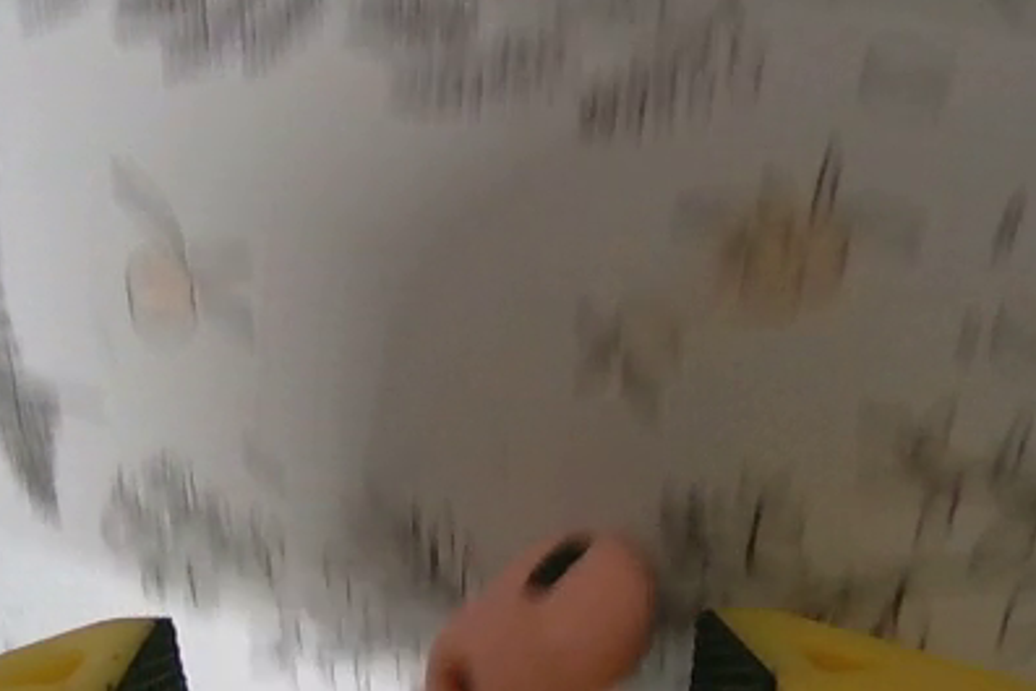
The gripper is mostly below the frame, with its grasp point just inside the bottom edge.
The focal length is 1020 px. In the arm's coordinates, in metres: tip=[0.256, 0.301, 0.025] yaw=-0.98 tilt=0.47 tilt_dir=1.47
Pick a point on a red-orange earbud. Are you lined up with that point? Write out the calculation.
Red-orange earbud: pixel (536, 640)
Spot straight below the gripper: (445, 654)
Gap right in the image: about 0.008 m
Gap up in the image: about 0.002 m
Image right, in the arm's axes = (cos(yaw), sin(yaw)) = (cos(-0.98), sin(-0.98)) = (0.557, -0.830)
Image up, in the arm's axes = (-sin(yaw), cos(yaw)) = (0.830, 0.557)
Move = gap right * image right + gap up * image up = 0.008 * (0.557, -0.830) + 0.002 * (0.830, 0.557) = (0.006, -0.006) m
Goal = tip + move = (0.256, 0.301) + (0.006, -0.006) = (0.262, 0.295) m
Length of the move = sqrt(0.006^2 + (-0.006)^2) = 0.008 m
Lined up (within 0.02 m)? 0.008 < 0.02, so yes
